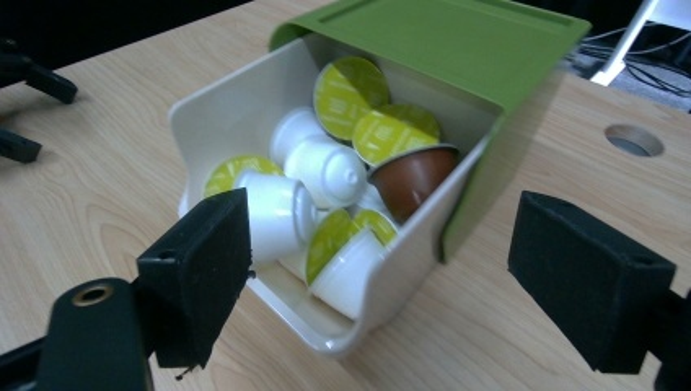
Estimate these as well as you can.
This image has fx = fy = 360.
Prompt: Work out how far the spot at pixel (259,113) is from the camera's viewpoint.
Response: around 22.5 centimeters

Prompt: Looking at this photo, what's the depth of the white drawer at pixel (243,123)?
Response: around 21.9 centimeters

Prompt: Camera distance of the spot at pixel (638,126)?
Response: around 35.3 centimeters

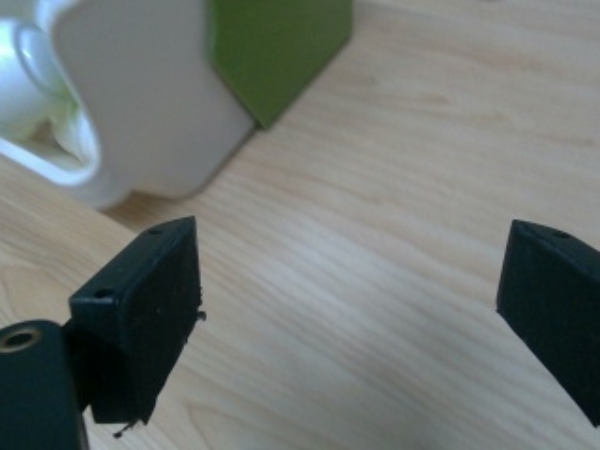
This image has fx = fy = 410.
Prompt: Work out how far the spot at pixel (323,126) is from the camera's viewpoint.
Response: around 25.2 centimeters

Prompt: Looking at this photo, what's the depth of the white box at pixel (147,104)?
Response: around 16.8 centimeters

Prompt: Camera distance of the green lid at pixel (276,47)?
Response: around 22.9 centimeters

